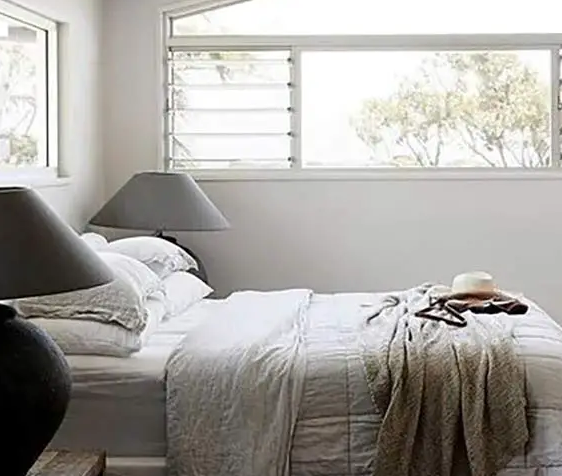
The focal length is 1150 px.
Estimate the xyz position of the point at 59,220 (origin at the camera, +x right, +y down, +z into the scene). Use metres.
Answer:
(-0.60, -0.05, 3.17)

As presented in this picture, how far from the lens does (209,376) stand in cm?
375

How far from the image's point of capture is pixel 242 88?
21.1ft

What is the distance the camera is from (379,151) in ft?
20.8

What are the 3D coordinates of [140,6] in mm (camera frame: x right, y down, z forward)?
(-774, -1279, 6365)

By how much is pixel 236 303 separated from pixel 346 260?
151cm

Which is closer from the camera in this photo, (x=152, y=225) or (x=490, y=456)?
(x=490, y=456)

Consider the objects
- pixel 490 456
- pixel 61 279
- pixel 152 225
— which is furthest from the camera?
pixel 152 225

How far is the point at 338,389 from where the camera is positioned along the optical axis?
367 cm

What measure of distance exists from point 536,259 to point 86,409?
313cm

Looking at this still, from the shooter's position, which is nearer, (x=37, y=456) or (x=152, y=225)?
(x=37, y=456)

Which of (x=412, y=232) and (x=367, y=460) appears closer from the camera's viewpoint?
(x=367, y=460)

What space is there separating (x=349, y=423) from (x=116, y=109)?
3271 mm

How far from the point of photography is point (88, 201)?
6.15 metres

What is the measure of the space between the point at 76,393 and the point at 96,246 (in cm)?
113

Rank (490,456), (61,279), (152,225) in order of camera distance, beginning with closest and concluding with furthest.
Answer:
1. (61,279)
2. (490,456)
3. (152,225)

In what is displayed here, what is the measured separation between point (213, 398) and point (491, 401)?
34.9 inches

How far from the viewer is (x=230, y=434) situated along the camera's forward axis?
3695 millimetres

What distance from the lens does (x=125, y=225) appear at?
5648 mm

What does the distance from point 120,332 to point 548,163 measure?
10.3ft

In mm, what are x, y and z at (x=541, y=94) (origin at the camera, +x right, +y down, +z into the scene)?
(1445, -796, 6265)

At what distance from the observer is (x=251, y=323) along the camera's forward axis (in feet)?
14.0

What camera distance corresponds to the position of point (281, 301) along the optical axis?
4860 millimetres
